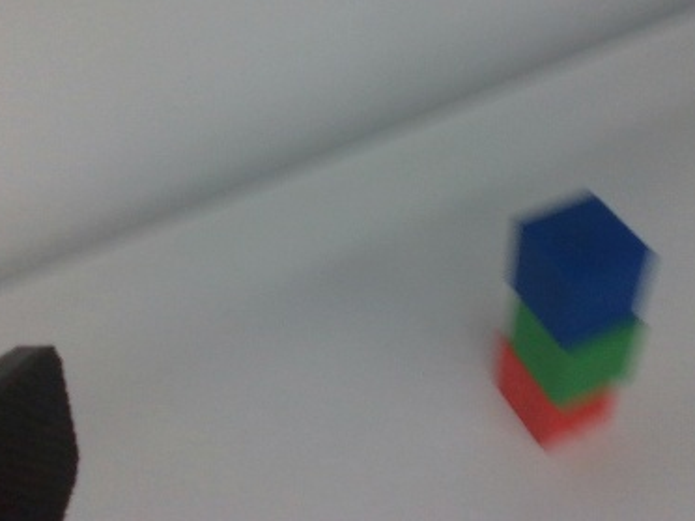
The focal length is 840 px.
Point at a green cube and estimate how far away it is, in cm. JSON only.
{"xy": [574, 370], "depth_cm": 45.0}
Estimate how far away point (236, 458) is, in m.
0.502
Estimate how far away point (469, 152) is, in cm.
69.7
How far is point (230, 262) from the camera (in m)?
0.616
